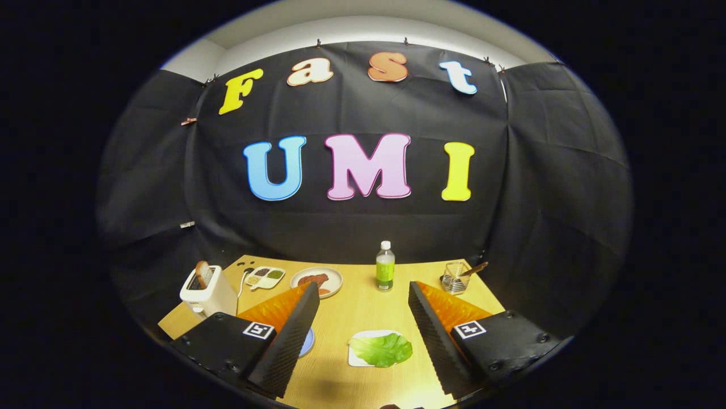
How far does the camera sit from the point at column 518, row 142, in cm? Approximately 65.9 centimetres.
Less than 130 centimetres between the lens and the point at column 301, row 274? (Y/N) Y.
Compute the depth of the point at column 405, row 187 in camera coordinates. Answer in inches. Approximately 31.4 inches.
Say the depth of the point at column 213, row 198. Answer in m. Approximately 0.815 metres.
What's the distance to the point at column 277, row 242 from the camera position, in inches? Approximately 34.1 inches.
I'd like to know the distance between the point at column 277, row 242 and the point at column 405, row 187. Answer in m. Approximately 0.700 metres.
